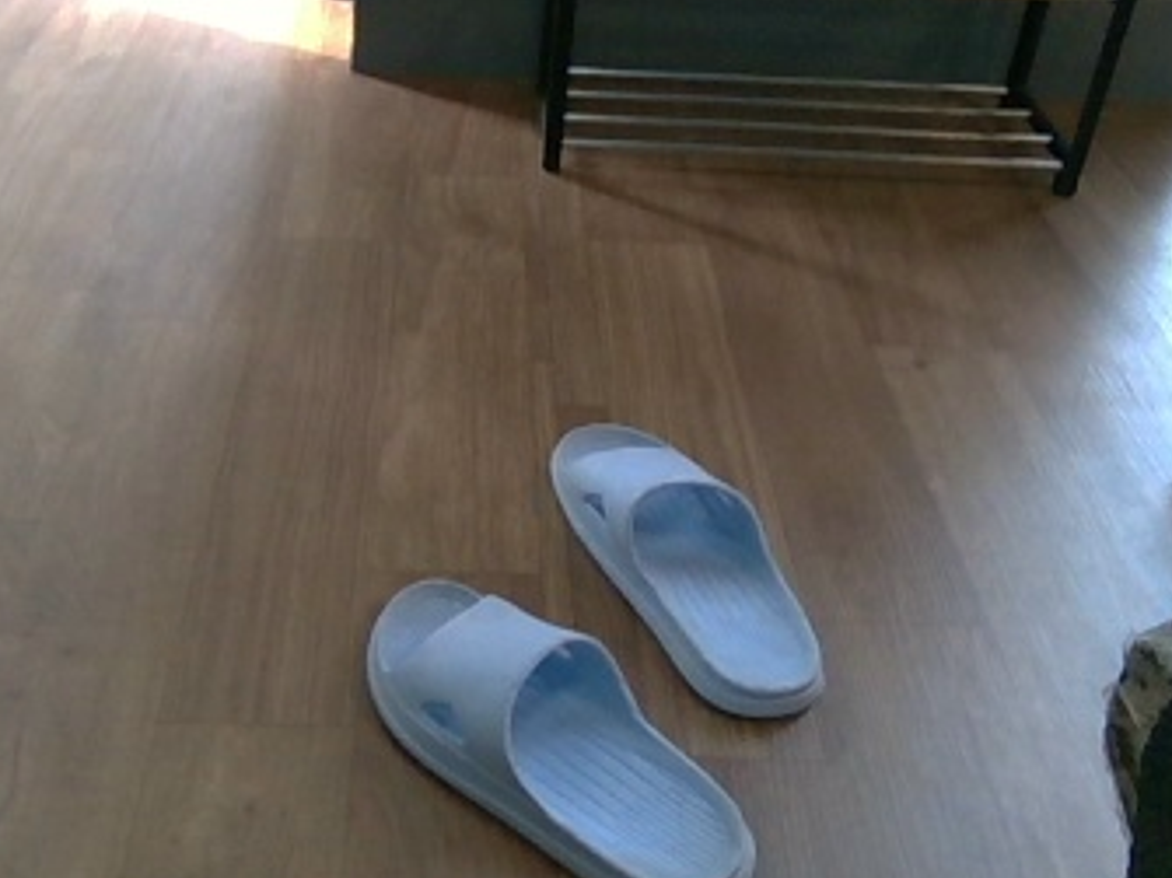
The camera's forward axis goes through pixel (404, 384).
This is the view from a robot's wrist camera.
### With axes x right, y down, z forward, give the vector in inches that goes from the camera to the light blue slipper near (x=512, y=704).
(2.1, 6.3, 27.3)

